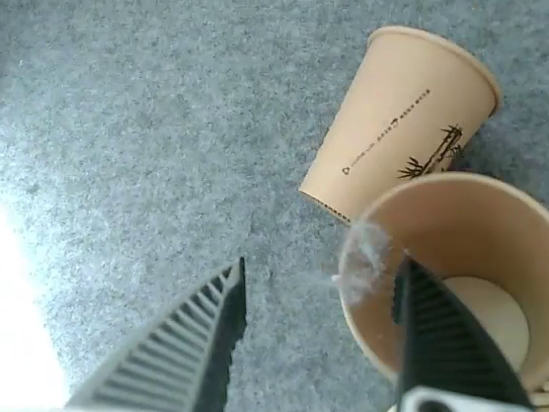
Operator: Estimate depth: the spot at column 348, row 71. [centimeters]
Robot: roughly 28.5 centimeters
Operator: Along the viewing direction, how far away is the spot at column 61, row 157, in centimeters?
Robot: roughly 32.1 centimeters
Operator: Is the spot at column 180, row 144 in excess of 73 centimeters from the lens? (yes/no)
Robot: no
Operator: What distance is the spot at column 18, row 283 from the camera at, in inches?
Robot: roughly 11.8 inches
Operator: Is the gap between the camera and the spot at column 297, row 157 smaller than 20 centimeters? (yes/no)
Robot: no
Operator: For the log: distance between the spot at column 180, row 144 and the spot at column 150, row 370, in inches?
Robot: roughly 8.9 inches
